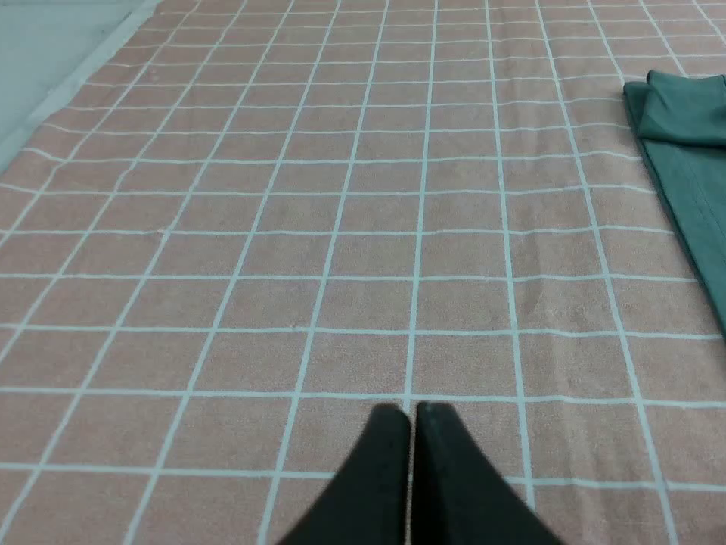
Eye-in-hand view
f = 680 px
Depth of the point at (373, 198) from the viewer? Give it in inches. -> Roughly 16.0 in.
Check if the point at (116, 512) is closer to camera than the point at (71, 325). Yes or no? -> Yes.
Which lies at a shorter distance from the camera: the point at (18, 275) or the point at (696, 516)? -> The point at (696, 516).
